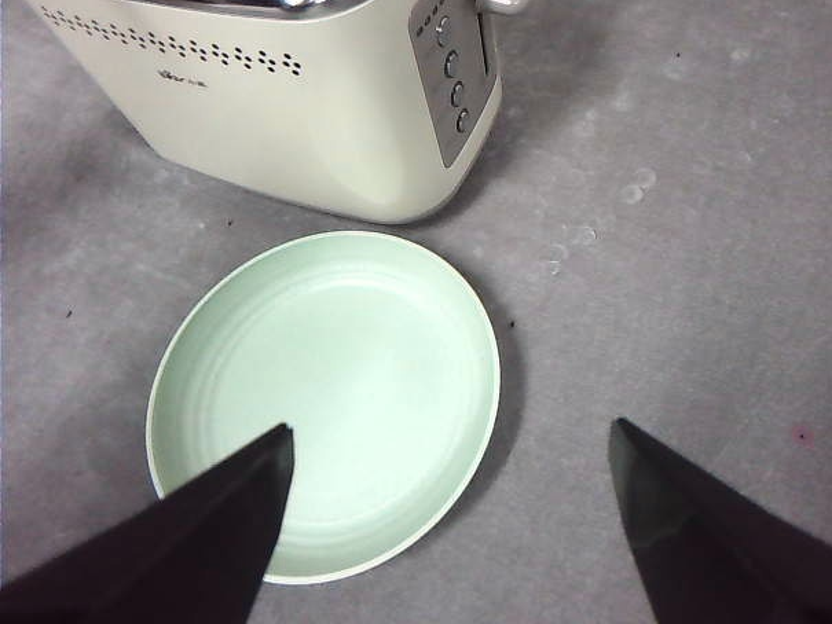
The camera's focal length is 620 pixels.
**Question:** Determine if the end effector, advanced 10 centimetres along its pointing direction, would still be short of the plate at (332, 392).
**Answer:** yes

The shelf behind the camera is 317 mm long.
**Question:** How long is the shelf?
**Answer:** The shelf is 317 mm long.

**Question:** How much do the fingers need to go left or right to get in line with the plate at (332, 392)?
**Answer:** Maybe 7.0 centimetres to the left.

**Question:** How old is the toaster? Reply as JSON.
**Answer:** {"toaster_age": null, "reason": "can't tell from a photo"}

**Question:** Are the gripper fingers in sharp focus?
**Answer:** No, they're blurry.

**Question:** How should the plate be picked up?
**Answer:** Grip it gently by the rim.

